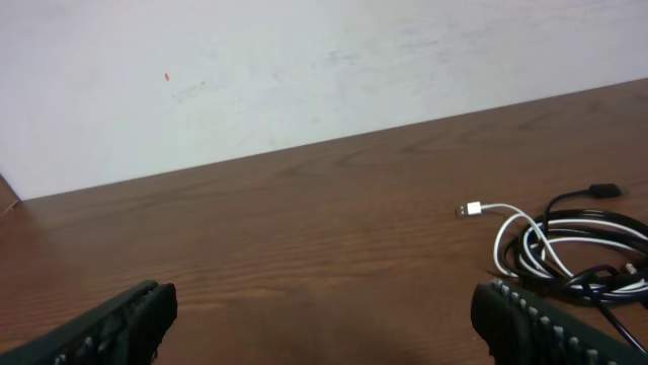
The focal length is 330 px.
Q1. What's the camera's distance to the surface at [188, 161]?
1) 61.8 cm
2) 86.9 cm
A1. 1

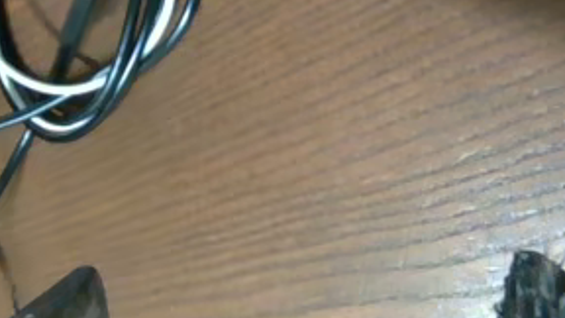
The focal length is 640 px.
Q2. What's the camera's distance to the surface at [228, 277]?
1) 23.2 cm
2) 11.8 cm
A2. 1

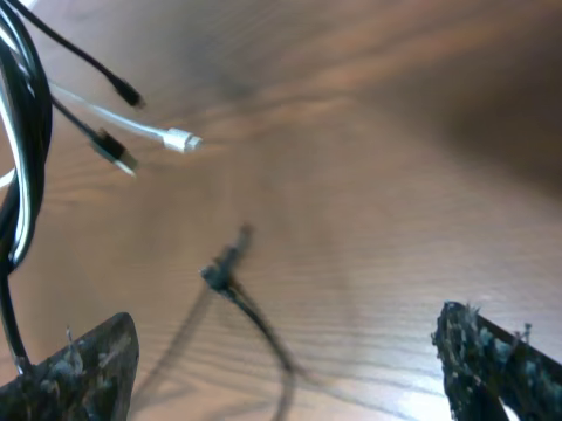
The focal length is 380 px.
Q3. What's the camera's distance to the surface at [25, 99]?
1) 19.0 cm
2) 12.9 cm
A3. 2

